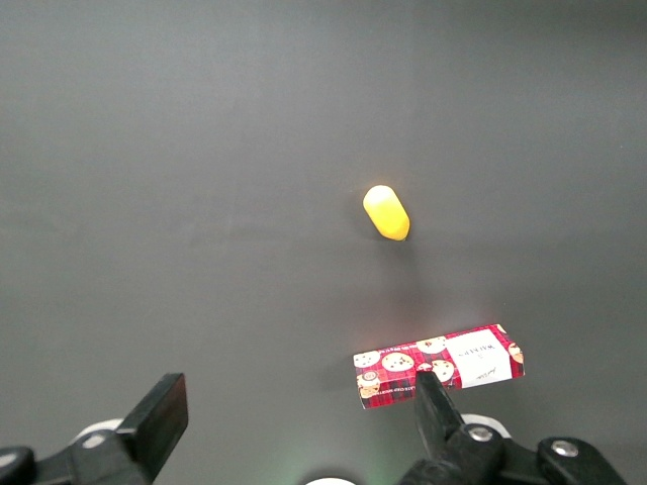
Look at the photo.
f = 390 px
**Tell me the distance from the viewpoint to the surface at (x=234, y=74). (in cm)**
It's about 53.7cm away.

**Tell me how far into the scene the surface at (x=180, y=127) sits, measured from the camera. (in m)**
I'd estimate 0.555m.

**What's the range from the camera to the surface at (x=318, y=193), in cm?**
About 57.6cm.

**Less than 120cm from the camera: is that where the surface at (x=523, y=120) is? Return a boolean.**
true

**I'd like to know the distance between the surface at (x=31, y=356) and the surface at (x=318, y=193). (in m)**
approx 0.538m

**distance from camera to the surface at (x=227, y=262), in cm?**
Looks like 60.1cm.

